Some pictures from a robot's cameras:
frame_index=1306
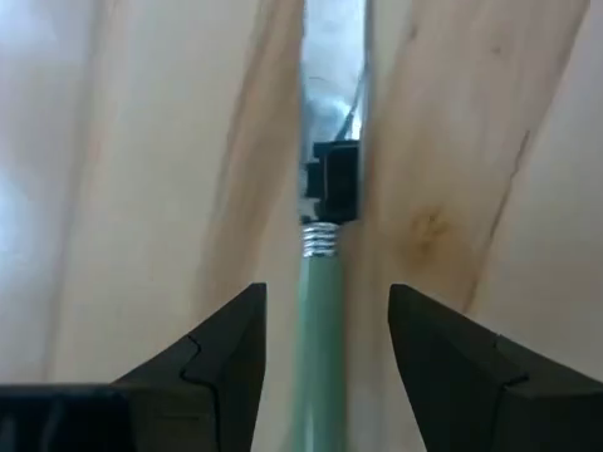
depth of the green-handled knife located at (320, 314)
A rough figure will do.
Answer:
That's 13 centimeters.
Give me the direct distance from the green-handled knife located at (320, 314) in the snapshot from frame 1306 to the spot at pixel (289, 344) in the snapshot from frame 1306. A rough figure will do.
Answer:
approx 2 centimeters
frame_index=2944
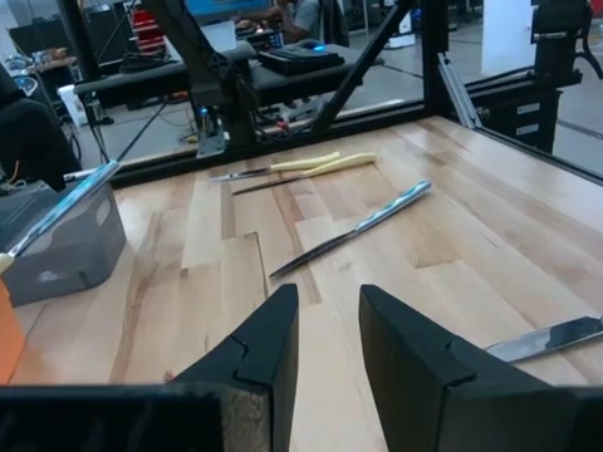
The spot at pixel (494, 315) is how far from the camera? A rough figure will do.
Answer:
That's 30 centimeters.
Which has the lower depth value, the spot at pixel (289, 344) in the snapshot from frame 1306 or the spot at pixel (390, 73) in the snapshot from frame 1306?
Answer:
The spot at pixel (390, 73) in the snapshot from frame 1306 is in front.
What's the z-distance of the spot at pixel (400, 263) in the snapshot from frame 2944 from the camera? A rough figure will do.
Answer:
About 38 centimeters from the camera.
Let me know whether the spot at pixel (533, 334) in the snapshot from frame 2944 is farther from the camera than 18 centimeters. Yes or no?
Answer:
Yes
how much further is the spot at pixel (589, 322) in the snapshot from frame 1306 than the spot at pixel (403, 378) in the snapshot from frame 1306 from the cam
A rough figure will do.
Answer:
It's 2 centimeters farther away.
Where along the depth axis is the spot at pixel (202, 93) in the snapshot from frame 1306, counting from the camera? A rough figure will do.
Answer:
Roughly 13 centimeters from the viewpoint.
